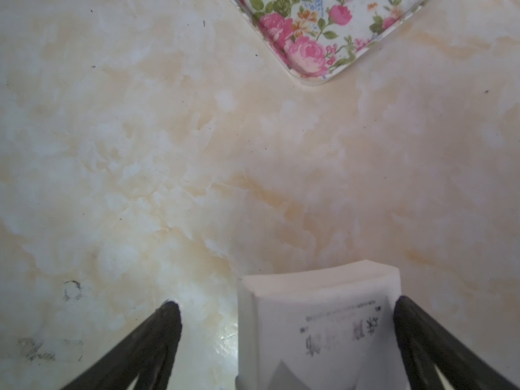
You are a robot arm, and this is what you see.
The side-to-side move that centers the gripper on the white box at (320,323) is 0.5 inches right.
